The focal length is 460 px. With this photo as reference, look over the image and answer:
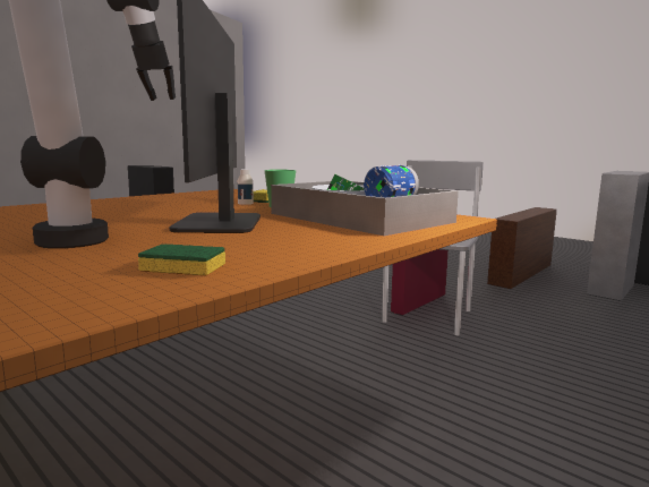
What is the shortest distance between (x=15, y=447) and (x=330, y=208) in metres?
1.267

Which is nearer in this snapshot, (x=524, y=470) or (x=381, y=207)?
(x=381, y=207)

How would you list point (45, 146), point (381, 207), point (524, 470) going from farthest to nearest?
point (524, 470) → point (381, 207) → point (45, 146)

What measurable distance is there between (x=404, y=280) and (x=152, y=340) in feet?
7.081

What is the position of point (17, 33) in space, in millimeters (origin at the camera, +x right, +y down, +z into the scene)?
(-471, -323, 697)

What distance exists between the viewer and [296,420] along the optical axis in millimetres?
1599

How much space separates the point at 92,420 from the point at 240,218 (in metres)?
1.033

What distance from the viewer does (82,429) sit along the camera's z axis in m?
1.527

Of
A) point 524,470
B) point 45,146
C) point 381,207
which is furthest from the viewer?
point 524,470

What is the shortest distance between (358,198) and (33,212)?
32.95 inches

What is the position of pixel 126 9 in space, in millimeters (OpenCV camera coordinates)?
(-474, -560, 1088)

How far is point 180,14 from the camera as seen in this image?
0.700 m

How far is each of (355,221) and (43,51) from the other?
0.621m

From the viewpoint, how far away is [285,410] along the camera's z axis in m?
1.658

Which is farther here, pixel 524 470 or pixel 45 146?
pixel 524 470

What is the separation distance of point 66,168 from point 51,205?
76mm

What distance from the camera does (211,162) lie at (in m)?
0.923

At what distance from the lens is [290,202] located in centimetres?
112.8

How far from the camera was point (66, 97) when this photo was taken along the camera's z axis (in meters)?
0.743

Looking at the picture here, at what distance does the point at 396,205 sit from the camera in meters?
0.932

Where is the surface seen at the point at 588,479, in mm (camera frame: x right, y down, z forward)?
(754, 674, 1346)

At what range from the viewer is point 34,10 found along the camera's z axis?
0.682m
